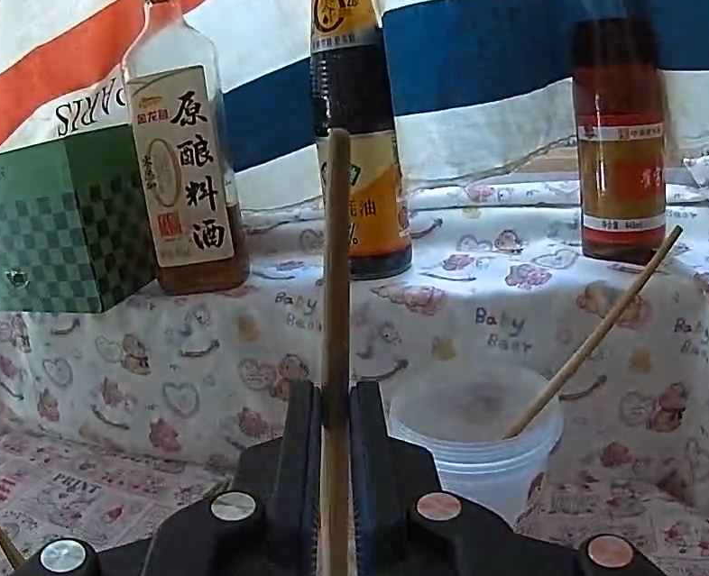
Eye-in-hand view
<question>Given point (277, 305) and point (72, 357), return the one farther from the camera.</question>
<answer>point (72, 357)</answer>
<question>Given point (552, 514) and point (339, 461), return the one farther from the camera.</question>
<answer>point (552, 514)</answer>
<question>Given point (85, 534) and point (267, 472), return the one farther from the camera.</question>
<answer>point (85, 534)</answer>
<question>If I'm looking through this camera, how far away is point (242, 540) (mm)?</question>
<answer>about 75 mm</answer>
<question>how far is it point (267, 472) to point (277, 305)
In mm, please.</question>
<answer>about 276 mm</answer>
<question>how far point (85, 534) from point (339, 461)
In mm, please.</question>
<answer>about 322 mm</answer>
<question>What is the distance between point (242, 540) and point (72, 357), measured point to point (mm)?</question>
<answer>about 418 mm</answer>
